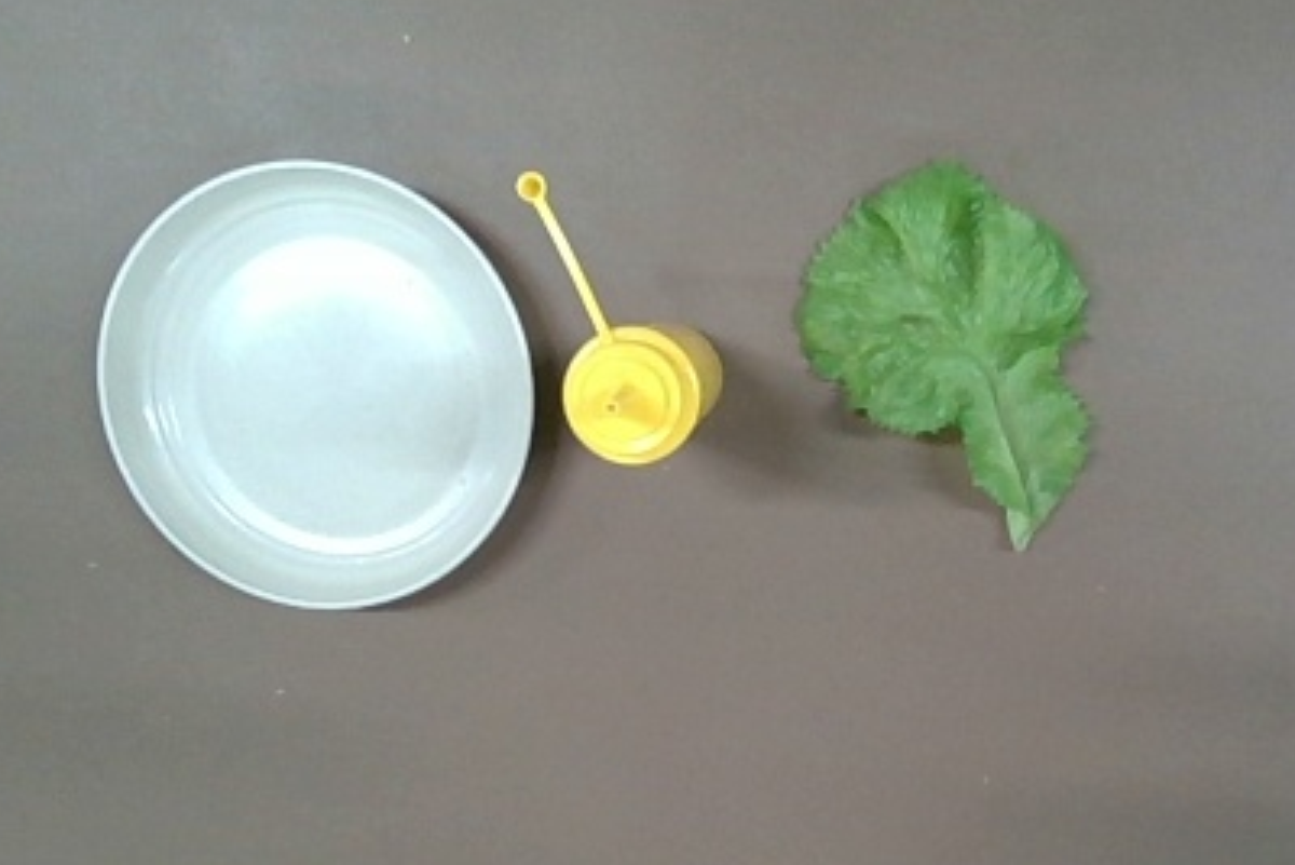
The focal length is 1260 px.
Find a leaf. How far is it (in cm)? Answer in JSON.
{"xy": [946, 299], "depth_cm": 54.7}
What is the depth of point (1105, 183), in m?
0.546
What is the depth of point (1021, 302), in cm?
54.1
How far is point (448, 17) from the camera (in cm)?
54.6
